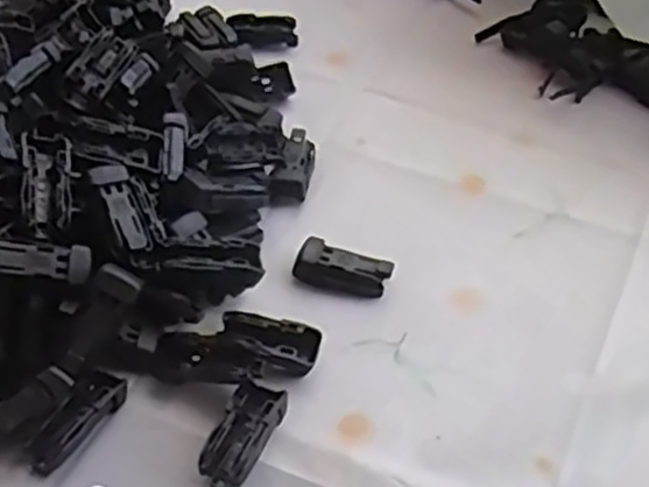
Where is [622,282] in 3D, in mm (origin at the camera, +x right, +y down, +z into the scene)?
(149, 20, 407)

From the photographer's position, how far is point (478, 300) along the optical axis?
405 millimetres

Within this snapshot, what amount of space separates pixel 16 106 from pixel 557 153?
0.300 metres

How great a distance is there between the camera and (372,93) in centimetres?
52.0

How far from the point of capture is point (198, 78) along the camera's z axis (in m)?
0.470

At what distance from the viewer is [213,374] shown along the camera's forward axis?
0.354 m

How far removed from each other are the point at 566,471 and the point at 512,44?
317 mm

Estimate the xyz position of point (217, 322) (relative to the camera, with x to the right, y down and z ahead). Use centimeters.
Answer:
(-5.0, 3.7, 38.4)

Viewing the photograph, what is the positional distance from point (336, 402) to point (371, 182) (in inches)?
5.72

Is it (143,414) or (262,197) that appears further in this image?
(262,197)

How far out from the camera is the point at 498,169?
470mm

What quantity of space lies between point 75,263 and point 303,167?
0.476 feet

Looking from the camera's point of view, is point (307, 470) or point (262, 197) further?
point (262, 197)

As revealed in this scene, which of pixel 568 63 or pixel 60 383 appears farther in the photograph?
pixel 568 63

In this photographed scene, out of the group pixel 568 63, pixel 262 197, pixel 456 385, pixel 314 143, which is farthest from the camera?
pixel 568 63

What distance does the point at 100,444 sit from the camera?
1.131 feet

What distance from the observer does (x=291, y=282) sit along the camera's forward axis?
412 millimetres

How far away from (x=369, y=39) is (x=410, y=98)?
2.67 inches

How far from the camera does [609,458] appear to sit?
34.0 centimetres

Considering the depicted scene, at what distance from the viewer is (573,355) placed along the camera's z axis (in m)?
0.378

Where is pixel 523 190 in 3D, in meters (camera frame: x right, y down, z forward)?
(0.112, -0.030, 0.459)

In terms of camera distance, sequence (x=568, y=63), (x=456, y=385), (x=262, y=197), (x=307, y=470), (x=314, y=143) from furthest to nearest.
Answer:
(x=568, y=63)
(x=314, y=143)
(x=262, y=197)
(x=456, y=385)
(x=307, y=470)

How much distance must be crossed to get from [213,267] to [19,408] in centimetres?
10.1
